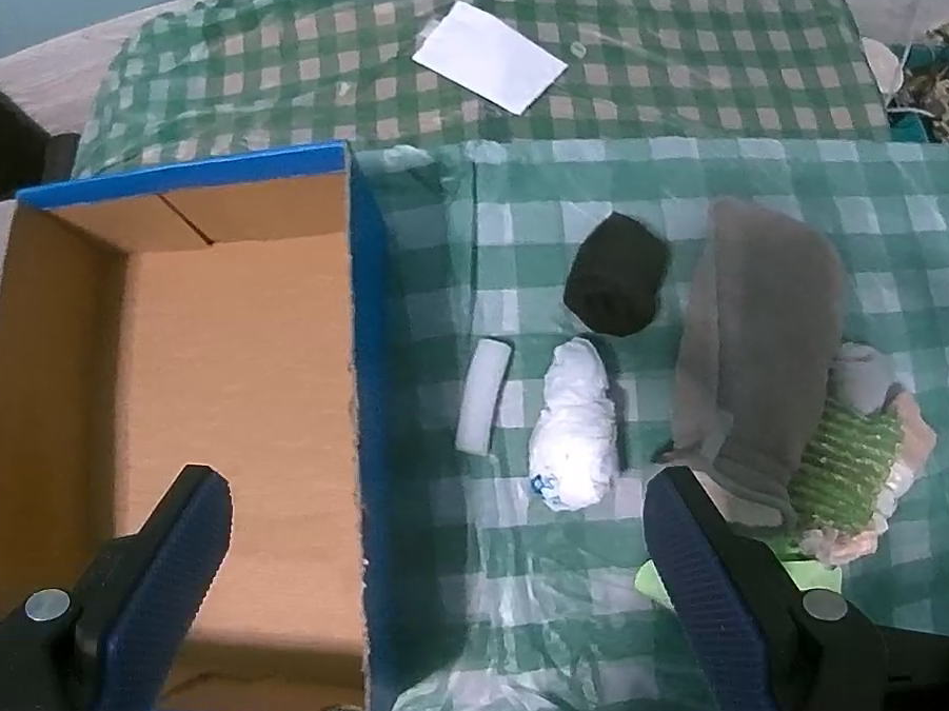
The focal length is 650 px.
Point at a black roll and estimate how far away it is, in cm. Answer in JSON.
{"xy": [615, 272], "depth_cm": 35.9}
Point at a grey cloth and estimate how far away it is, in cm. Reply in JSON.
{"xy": [760, 359], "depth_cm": 34.0}
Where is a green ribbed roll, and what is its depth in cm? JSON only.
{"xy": [850, 465], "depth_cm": 30.4}
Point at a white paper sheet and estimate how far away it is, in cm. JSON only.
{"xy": [492, 56], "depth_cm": 83.4}
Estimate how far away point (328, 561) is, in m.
0.37
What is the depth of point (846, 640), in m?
0.06
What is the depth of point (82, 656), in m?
0.07
